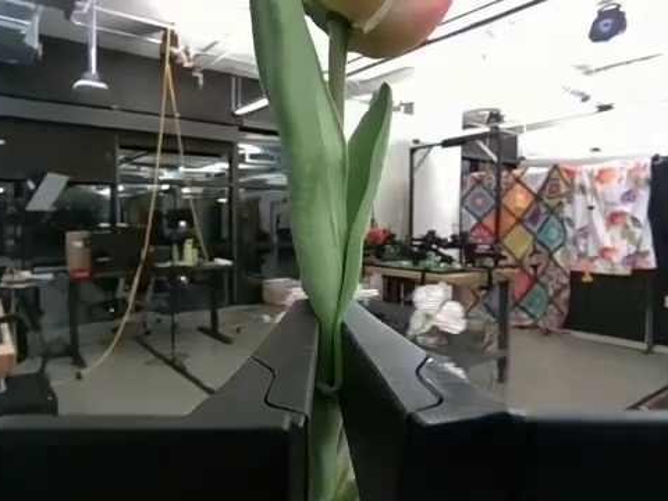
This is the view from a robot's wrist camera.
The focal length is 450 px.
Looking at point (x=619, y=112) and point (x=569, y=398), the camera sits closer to point (x=569, y=398).
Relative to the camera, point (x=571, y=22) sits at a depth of 4.24 meters.
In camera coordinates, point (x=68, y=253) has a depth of 3.14 meters.
